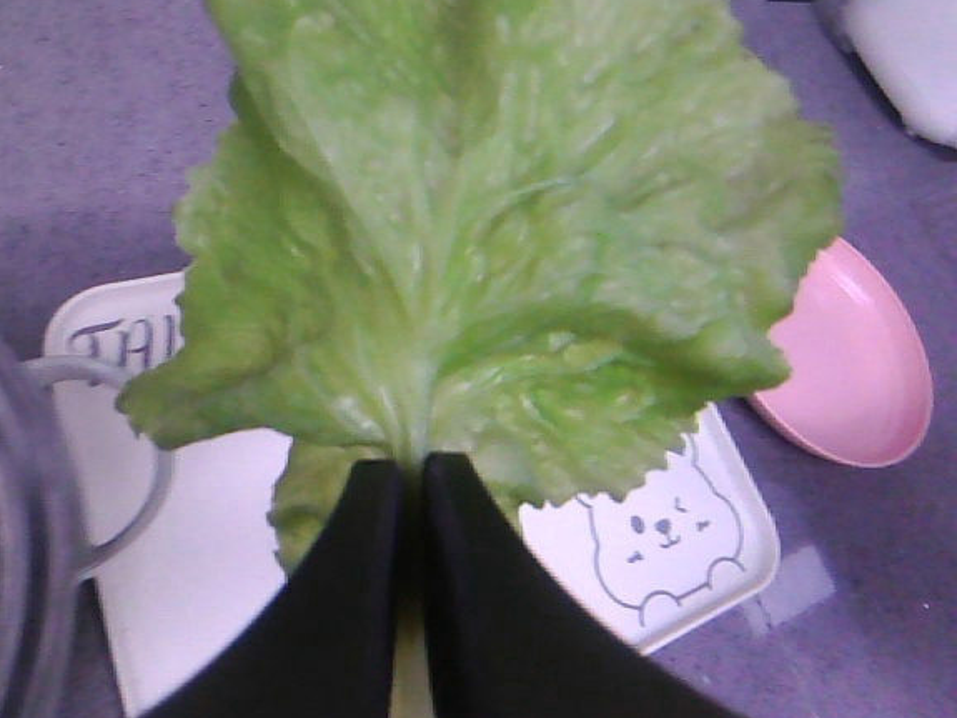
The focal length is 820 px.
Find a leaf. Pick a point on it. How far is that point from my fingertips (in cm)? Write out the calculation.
Where the fingertips would meet: at (407, 512), depth ≈ 12.0 cm
Leaf: at (508, 190), depth ≈ 13.0 cm
Ahead = object depth − fingertip depth = 13.0 − 12.0 = 1.0 cm
Right of the fingertips ≈ 1.6 cm
Down from the fingertips ≈ -4.8 cm
Total distance = √(ahead² + right² + down²) = √(1.0² + 1.6² + (-4.8)²) = 5.2 cm
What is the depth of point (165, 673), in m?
0.35
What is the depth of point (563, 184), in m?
0.13
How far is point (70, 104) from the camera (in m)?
0.46
